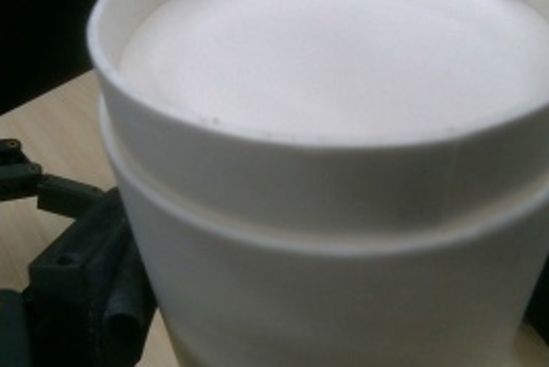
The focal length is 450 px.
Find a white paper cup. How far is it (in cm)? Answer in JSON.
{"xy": [353, 326], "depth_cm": 5.3}
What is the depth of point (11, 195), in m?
0.249
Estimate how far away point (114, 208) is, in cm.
7.9
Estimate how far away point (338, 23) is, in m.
0.069
